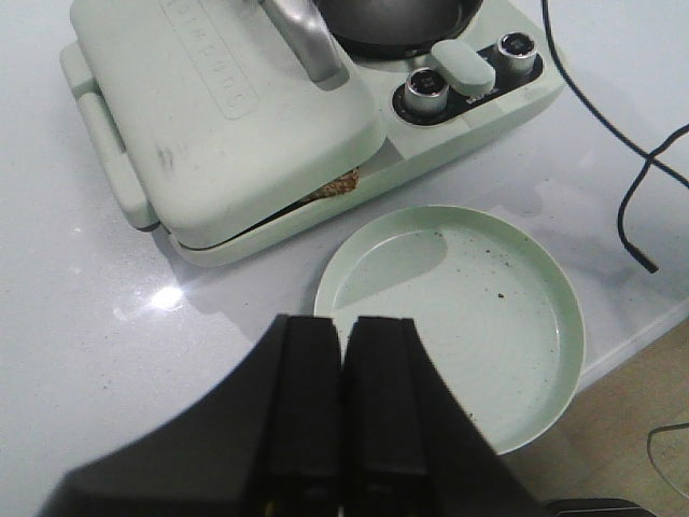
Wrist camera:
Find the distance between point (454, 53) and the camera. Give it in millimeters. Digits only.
393

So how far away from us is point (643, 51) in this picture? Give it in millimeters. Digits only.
519

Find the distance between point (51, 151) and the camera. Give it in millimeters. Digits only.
480

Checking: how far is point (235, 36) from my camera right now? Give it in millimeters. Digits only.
381

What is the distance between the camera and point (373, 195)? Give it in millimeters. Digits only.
407

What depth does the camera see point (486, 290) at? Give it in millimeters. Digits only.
393

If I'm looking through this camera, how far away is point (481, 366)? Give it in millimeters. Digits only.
364

